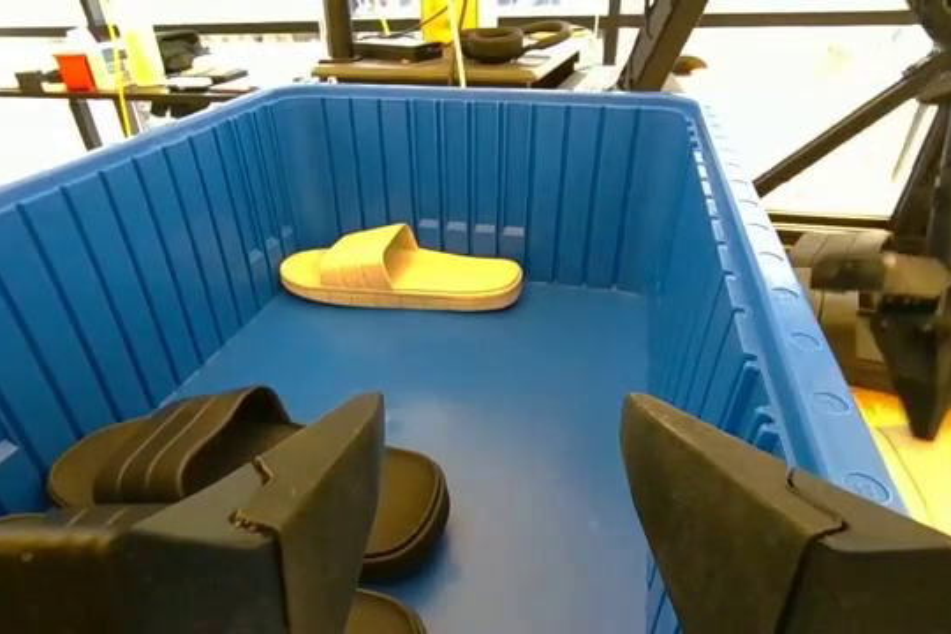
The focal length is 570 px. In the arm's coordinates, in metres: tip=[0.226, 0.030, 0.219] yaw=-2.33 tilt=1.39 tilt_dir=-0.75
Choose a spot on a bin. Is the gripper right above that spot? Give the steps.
Bin: pixel (94, 280)
Going straight down, the gripper lands: below the image
Offset right in the image ≈ -0.258 m
Offset up in the image ≈ 0.261 m
Image right, in the arm's axes = (cos(yaw), sin(yaw)) = (cos(-2.33), sin(-2.33)) = (-0.688, -0.725)
Image up, in the arm's axes = (-sin(yaw), cos(yaw)) = (0.725, -0.688)
Move = offset right × image right + offset up × image up = -0.258 × (-0.688, -0.725) + 0.261 × (0.725, -0.688) = (0.367, 0.007) m
Goal = tip + move = (0.226, 0.030) + (0.367, 0.007) = (0.593, 0.037) m
Length of the move = √(0.367² + 0.007²) = 0.367 m
Lined up (within 0.02 m)? 0.367 ≥ 0.02, so no
